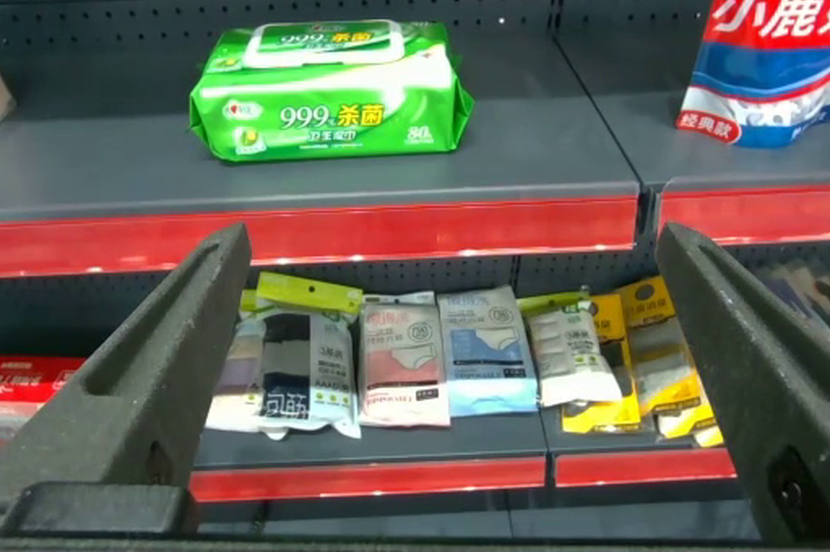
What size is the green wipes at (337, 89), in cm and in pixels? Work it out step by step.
Actual size ≈ 18.9 cm
Edge pixels: (188, 96), (461, 84)
Size in pixels = √((461 − 188)² + (96 − 84)²) = 273 px
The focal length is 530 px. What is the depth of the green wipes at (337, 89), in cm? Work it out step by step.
Depth = focal length × actual size ÷ size in pixels = 530 × 18.9 ÷ 273 = 36.7 cm
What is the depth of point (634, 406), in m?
0.702
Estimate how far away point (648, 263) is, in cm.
80.4
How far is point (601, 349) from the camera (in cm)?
76.3
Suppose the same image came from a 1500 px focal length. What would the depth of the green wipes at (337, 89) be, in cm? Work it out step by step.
Depth = focal length × actual size ÷ size in pixels = 1500 × 18.9 ÷ 273 = 103.8 cm
